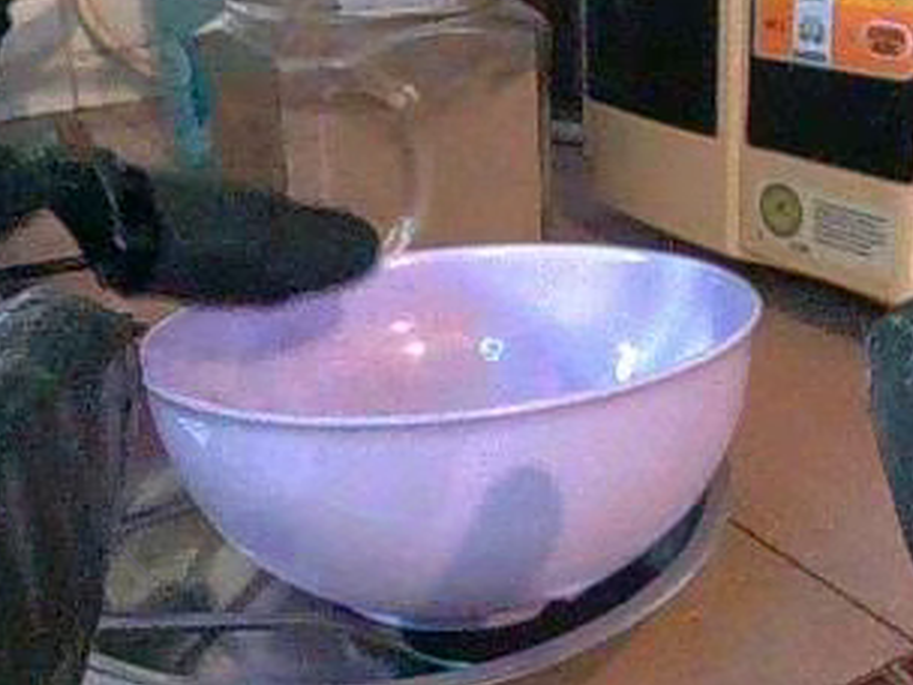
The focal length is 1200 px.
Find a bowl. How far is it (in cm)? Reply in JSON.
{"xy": [445, 443], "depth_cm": 22.0}
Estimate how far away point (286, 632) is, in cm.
26.8
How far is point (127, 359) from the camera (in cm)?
9.7
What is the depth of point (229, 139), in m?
0.481
